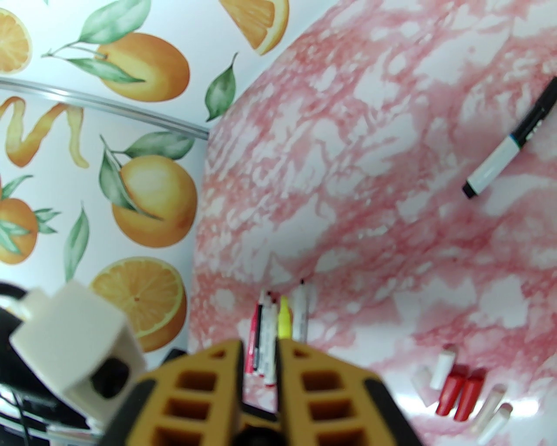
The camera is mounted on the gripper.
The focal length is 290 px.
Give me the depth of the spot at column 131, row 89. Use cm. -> 71.3 centimeters
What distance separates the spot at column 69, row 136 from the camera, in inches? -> 27.2 inches
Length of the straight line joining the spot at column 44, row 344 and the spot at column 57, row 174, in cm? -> 79.6 centimeters
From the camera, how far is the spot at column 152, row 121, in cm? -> 82.7 centimeters
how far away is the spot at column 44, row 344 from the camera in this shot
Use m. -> 0.061 meters
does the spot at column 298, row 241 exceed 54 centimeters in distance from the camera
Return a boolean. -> false
